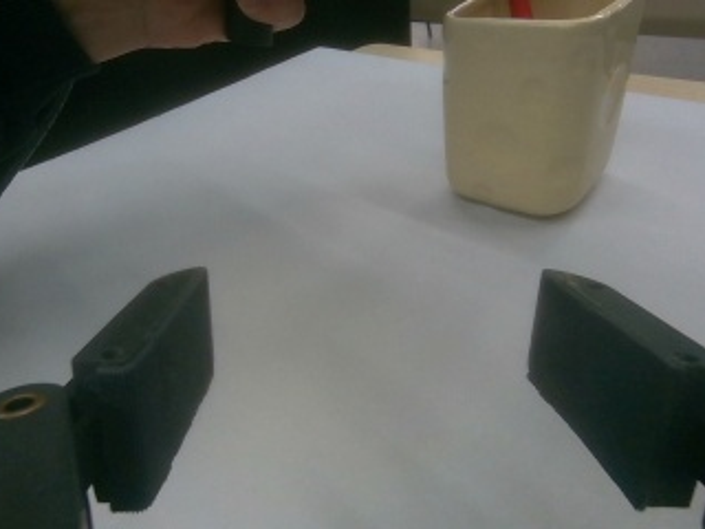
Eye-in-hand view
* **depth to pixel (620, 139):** 14in.
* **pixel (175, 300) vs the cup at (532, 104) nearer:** Pixel (175, 300).
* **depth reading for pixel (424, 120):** 17in.
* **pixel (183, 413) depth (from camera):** 3in.
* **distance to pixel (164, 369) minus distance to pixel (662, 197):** -9in.
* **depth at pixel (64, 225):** 14in.
